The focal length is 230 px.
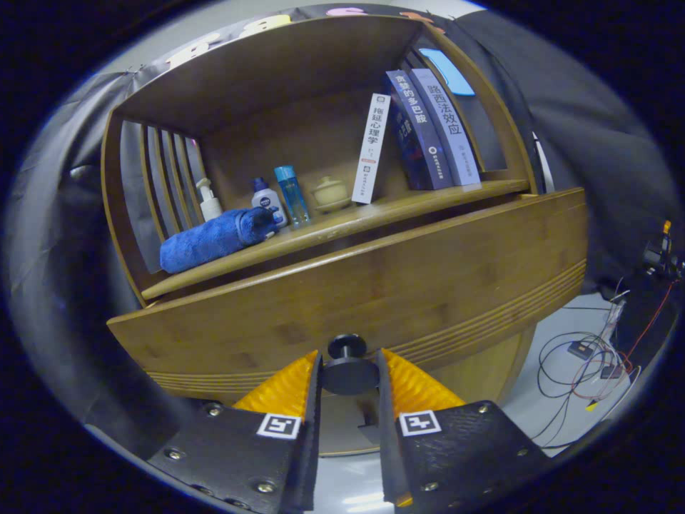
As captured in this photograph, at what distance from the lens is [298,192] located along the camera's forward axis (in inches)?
18.64

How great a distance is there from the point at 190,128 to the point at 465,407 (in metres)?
0.702

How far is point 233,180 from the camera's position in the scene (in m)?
0.525

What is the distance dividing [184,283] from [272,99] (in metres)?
0.528

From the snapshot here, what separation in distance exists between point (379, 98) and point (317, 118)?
0.223m

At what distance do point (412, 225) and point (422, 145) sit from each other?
19.3 cm

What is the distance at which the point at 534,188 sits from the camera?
20.6 centimetres

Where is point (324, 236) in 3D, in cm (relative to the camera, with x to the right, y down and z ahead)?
(-1.7, -2.2, 21.7)

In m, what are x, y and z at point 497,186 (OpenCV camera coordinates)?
(0.179, -0.097, 0.218)

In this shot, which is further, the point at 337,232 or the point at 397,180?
the point at 397,180

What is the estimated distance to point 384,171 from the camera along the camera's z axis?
52.5 cm

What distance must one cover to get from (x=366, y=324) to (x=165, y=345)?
0.646ft

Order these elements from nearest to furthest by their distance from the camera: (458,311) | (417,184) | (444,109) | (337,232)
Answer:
(458,311) < (337,232) < (444,109) < (417,184)

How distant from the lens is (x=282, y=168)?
444mm

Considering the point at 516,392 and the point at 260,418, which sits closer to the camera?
the point at 260,418

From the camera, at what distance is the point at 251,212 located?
11.91 inches

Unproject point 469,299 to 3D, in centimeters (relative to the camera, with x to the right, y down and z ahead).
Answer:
(9.6, 3.6, 15.6)

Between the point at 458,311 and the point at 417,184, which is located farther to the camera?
the point at 417,184

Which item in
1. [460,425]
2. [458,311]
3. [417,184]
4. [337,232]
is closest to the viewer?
[460,425]

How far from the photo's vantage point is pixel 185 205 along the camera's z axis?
0.388 metres

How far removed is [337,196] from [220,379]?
0.403 metres

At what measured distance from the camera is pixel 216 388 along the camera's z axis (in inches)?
6.79

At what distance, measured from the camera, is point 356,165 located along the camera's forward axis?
53.5 centimetres
